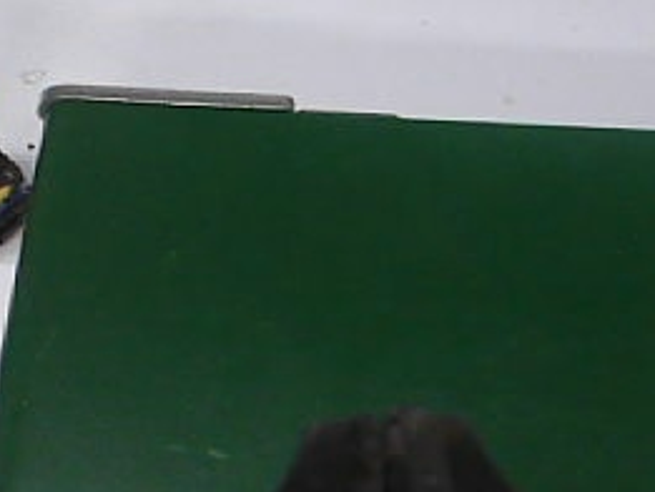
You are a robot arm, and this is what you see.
**How far off is the belt at (x=578, y=375) from the point at (x=319, y=448)?**
9.7 inches

**What is the distance between the camera and the point at (x=515, y=475)?**
13.2 inches

**does the point at (x=616, y=33) sit closer to the lens than the belt at (x=578, y=375) does**
no

**Please tell me the depth of the point at (x=204, y=146) as seen from the camera.**
14.9 inches

